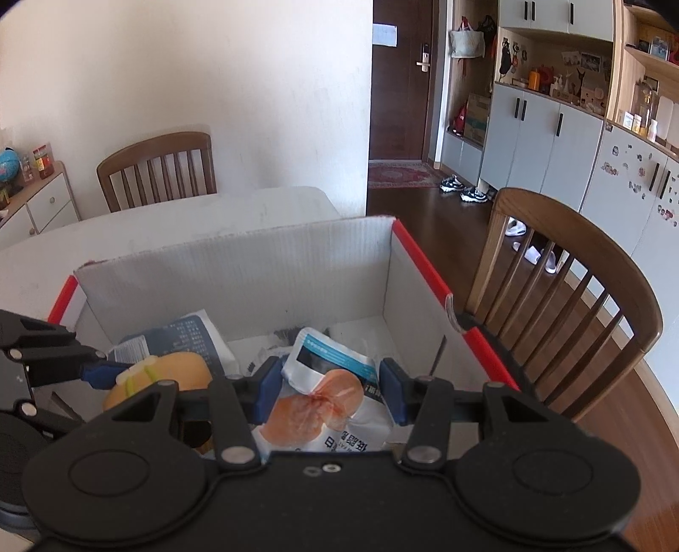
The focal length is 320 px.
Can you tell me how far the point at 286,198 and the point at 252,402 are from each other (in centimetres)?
47.0

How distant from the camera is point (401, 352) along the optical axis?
27.1 centimetres

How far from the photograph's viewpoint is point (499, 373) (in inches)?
5.43

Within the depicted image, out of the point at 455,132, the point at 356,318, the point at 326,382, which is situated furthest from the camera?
the point at 455,132

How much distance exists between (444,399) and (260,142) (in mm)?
1201

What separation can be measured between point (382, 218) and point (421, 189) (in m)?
2.419

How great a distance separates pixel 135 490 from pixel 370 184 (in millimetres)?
2558

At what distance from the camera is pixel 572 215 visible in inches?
18.08

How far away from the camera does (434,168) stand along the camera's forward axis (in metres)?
2.754

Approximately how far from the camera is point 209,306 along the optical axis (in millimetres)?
256

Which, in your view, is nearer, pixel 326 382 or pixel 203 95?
pixel 326 382

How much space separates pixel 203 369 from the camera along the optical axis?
0.529 feet

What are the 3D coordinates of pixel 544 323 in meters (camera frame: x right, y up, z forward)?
(0.952, -0.149, 1.189)

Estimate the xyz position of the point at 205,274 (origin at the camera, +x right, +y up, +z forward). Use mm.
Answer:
(-101, 13, 237)

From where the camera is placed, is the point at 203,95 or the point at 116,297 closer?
the point at 116,297

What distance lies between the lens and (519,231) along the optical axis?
72.62 inches

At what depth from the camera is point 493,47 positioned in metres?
1.583

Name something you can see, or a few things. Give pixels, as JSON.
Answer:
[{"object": "clear-and-white snack packet", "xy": [327, 395]}]
